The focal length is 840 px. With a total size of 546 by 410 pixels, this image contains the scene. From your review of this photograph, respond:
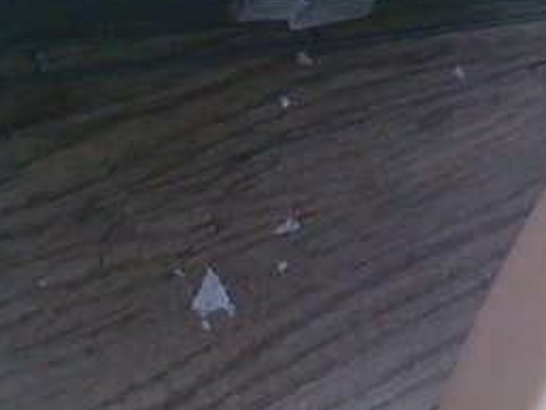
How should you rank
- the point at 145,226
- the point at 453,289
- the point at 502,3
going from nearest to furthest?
the point at 145,226 < the point at 453,289 < the point at 502,3

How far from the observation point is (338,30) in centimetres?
37.4

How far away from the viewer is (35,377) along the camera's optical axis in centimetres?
29.5

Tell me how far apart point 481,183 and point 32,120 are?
0.19 metres

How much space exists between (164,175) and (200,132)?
2.3cm

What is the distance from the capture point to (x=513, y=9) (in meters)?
0.41

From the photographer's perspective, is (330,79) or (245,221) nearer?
(245,221)

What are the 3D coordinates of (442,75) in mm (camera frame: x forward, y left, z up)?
(384, -78, 59)

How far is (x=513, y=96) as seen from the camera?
0.39m

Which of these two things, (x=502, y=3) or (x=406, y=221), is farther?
(x=502, y=3)

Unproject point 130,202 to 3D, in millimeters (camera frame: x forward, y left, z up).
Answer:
(324, 52, 0)

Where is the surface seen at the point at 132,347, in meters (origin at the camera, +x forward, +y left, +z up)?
(0.307, 0.050, -0.052)

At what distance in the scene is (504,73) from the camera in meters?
0.40

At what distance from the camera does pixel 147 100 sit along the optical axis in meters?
0.34

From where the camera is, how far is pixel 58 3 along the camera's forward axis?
338 millimetres

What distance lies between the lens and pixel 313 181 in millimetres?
349

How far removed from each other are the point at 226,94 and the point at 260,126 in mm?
18

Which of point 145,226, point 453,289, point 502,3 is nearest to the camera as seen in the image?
point 145,226

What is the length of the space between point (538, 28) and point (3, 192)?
0.26 m

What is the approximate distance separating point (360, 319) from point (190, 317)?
0.07m

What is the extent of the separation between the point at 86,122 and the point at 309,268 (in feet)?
0.33

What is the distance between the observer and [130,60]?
0.34 metres
